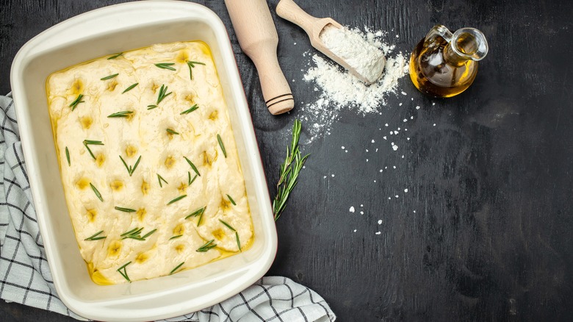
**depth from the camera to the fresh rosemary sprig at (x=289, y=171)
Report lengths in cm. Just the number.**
83.0

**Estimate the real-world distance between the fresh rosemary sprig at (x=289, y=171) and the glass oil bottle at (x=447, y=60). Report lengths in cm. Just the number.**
23.2

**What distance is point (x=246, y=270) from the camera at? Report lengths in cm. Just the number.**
73.3

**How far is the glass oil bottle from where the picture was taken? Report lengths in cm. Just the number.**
77.3

